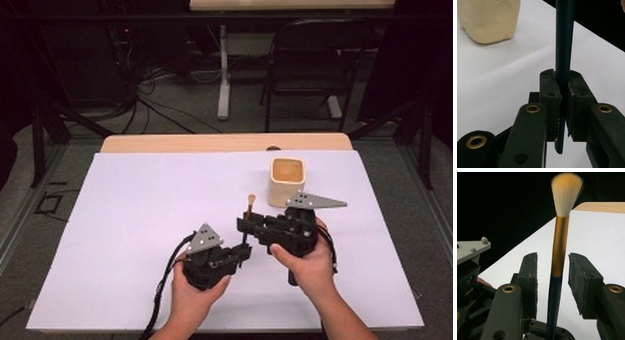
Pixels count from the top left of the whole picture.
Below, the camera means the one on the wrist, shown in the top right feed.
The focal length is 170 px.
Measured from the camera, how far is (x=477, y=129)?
19.2 cm

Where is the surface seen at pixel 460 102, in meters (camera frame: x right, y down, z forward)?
(-0.099, 0.022, 0.210)

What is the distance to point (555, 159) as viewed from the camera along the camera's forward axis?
19.1cm

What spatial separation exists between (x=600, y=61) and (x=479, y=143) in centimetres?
33.2

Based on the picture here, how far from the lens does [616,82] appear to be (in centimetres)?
31.1

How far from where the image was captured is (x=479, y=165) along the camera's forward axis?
2.01 inches

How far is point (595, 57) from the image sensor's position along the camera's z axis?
353mm

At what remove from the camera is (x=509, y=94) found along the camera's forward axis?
23.6 centimetres

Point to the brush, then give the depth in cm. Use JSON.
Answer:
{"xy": [562, 42], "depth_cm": 8.4}

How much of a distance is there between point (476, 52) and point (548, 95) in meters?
0.229

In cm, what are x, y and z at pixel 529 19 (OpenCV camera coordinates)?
(-2.7, -15.0, 38.8)

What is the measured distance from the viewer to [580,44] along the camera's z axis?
0.371m

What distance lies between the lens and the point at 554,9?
1.520 feet

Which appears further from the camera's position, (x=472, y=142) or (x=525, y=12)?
(x=525, y=12)

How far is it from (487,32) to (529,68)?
87mm

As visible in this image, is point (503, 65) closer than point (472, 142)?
No

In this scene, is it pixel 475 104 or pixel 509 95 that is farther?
pixel 509 95

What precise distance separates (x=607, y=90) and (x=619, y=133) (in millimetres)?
249
